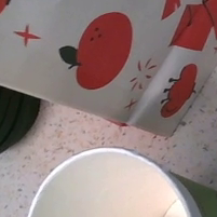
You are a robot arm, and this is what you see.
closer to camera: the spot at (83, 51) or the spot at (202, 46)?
the spot at (83, 51)
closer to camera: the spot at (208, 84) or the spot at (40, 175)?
the spot at (208, 84)
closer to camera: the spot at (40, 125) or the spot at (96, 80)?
the spot at (96, 80)
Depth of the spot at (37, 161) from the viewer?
14.0 in
